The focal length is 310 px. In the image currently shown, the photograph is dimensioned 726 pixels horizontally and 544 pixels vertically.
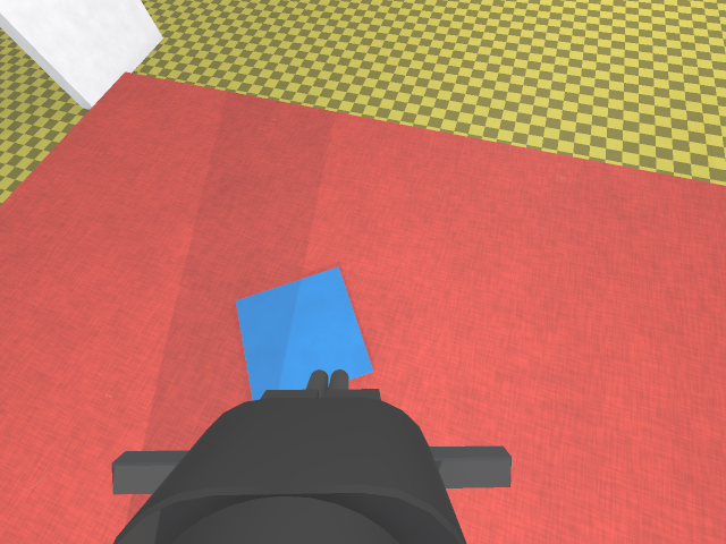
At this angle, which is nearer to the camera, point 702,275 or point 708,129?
point 702,275

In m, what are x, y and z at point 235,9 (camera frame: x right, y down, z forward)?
(-0.676, -1.392, 1.621)

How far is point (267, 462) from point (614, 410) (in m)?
0.294

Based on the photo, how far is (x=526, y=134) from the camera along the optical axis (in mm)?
1156

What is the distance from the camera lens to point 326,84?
1339 mm

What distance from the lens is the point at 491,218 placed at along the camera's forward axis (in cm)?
31.8

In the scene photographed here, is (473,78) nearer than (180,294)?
No

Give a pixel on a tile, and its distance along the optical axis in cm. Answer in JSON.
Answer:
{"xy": [301, 333], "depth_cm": 27.8}

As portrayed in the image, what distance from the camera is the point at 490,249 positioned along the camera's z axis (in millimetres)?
303

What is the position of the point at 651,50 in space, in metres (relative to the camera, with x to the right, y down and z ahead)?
(1.223, -0.940, 1.296)

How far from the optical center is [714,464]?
22.4cm

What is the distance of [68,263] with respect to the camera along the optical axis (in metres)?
0.328

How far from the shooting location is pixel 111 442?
255 millimetres

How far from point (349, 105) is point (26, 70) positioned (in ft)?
5.453

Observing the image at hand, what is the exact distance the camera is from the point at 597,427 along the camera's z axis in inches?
9.35

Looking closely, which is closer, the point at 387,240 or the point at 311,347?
the point at 311,347

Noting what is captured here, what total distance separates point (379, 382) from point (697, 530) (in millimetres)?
236

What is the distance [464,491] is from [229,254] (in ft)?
0.971
